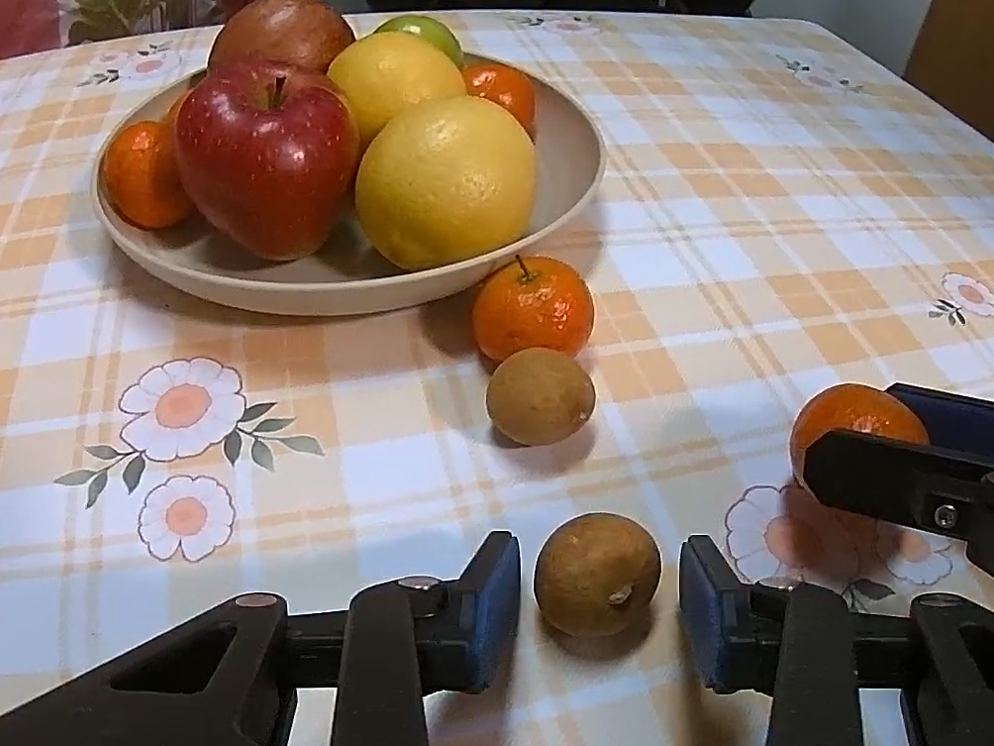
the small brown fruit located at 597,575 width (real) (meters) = 0.027
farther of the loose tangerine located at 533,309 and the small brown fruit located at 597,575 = loose tangerine
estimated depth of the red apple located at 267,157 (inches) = 7.6
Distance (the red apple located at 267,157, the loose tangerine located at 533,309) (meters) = 0.090
